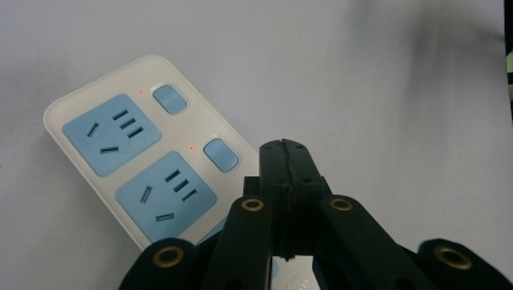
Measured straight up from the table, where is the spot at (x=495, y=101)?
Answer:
0.0 cm
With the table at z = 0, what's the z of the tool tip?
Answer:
5.4 cm
